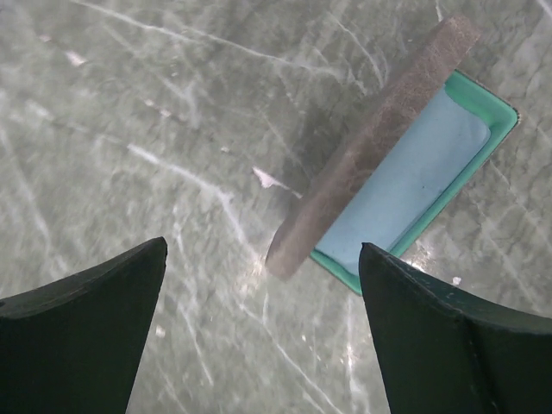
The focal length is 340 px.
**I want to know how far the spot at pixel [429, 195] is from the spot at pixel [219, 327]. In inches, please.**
8.1 inches.

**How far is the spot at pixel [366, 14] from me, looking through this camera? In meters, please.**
0.233 meters.

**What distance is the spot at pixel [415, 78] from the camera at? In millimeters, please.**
157 millimeters.

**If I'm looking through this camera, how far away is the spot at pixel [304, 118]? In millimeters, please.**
254 millimeters.

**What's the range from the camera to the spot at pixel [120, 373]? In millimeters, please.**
107 millimeters.

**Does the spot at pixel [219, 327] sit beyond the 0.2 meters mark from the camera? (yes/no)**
Yes.

